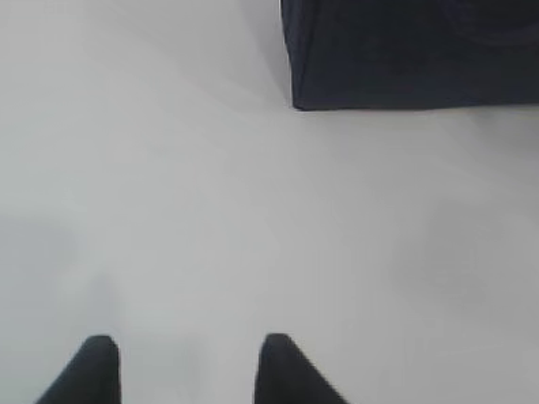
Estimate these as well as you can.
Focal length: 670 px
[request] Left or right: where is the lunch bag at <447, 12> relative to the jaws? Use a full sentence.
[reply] The lunch bag at <447, 12> is positioned to the gripper's right.
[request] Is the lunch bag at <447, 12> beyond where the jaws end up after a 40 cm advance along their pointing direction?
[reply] No.
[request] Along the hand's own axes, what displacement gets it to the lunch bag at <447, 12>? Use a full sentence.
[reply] The hand-frame displacement from the fingertips to the lunch bag at <447, 12> is 12.3 cm to the right, 4.4 cm up and 22.5 cm forward.
